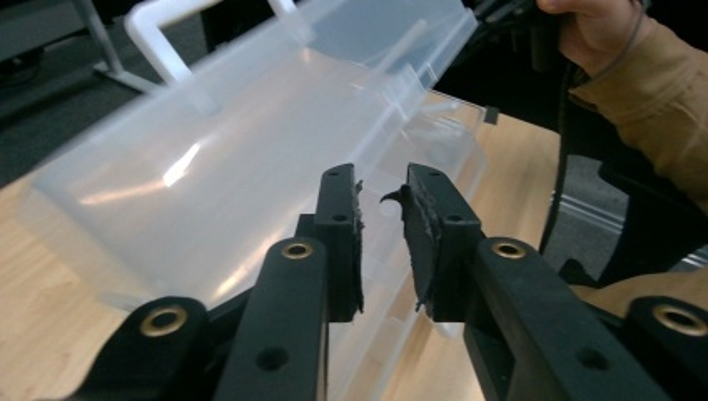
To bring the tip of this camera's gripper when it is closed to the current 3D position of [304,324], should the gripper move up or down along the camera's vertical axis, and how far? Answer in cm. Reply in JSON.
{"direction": "down", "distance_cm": 1.7}

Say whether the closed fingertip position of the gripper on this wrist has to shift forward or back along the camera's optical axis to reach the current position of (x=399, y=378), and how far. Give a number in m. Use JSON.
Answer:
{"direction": "forward", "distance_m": 0.216}

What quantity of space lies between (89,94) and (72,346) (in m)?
1.727

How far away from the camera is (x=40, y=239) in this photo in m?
0.394

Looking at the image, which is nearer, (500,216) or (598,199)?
(500,216)

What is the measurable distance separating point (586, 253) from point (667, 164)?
997 millimetres

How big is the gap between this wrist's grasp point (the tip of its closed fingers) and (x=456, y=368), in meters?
0.286

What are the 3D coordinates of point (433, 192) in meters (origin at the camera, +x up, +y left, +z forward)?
(0.002, -0.021, 0.095)

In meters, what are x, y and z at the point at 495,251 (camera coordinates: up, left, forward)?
(-0.010, -0.029, 0.075)

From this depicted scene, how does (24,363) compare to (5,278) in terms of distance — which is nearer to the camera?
(24,363)

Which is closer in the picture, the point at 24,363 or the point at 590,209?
the point at 24,363

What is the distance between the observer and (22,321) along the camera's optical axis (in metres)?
0.342

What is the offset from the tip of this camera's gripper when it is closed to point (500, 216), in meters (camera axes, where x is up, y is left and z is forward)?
(-0.018, -0.174, 0.346)

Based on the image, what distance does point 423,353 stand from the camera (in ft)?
1.127

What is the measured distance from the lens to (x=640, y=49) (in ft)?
1.034

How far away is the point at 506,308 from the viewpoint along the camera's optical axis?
6.2 cm

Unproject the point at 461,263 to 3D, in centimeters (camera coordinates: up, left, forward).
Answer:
(-1.4, -2.5, 8.3)

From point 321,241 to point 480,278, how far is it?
0.034m

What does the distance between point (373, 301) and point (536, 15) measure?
0.305 metres

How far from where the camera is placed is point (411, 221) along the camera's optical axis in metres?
0.107

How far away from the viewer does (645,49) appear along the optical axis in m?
0.315

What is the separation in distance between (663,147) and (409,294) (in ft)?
0.984

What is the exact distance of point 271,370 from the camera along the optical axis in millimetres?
52

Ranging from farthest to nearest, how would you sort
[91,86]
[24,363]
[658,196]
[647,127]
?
[91,86], [658,196], [647,127], [24,363]

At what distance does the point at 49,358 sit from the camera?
0.323 m

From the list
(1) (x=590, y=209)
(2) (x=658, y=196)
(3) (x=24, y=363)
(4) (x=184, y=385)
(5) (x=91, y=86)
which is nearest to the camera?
(4) (x=184, y=385)

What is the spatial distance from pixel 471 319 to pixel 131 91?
1990 millimetres
